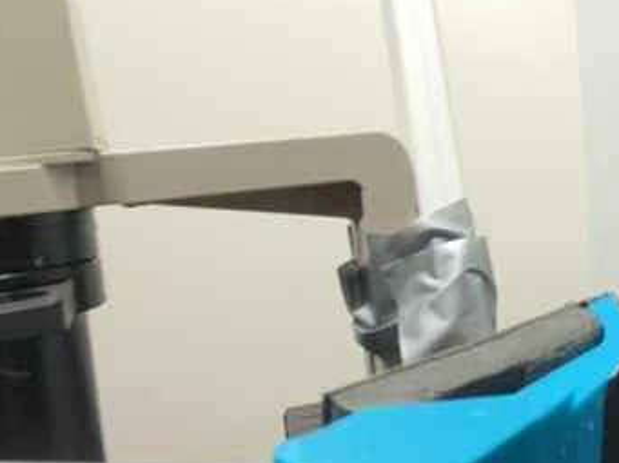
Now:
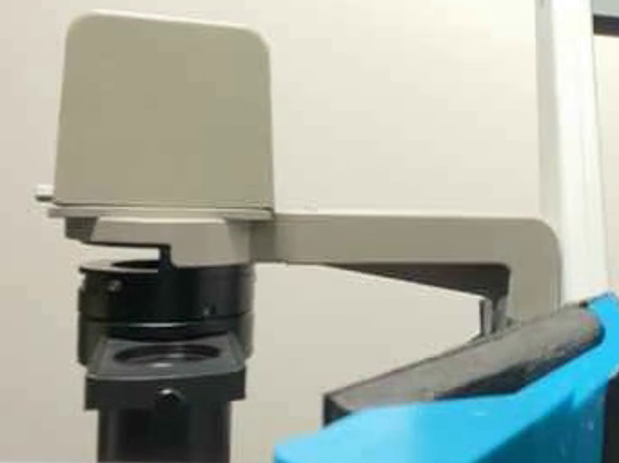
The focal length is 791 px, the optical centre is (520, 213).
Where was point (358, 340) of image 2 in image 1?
[300, 308]
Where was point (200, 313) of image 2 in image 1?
[32, 263]
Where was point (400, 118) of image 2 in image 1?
[309, 80]
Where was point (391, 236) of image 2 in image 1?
[229, 166]
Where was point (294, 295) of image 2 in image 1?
[228, 271]
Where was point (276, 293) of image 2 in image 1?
[209, 272]
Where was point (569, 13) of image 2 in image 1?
out of view
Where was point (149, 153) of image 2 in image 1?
out of view
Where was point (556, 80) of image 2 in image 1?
out of view
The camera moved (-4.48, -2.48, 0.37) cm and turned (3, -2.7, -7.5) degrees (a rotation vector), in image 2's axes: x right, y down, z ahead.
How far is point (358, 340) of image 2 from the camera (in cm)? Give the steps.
Match in image 1: (300, 308)
Lens distortion: small
Corrected for the turn = (300, 308) rotated by (-3, 2.7, 7.5) degrees = (325, 322)
Disparity in x = 325 − 358 = -33 px
Pixels from centre = 325 − 520 = -195 px
Depth = (focal length × move right − pixels from centre × move ahead) / disparity = (791 × (-4.48) − (-195) × 0.37) / (-33) = (-3543.68 − (-72.15)) / (-33) = -3471.53 / (-33) = 105.2 cm
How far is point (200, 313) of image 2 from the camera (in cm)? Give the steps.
Match in image 1: (32, 263)
Lens distortion: small
Corrected for the turn = (32, 263) rotated by (-3, 2.7, 7.5) degrees = (76, 242)
Disparity in x = 76 − 200 = -124 px
Pixels from centre = 76 − 520 = -444 px
Depth = (focal length × move right − pixels from centre × move ahead) / disparity = (791 × (-4.48) − (-444) × 0.37) / (-124) = (-3543.68 − (-164.28)) / (-124) = -3379.4 / (-124) = 27.3 cm
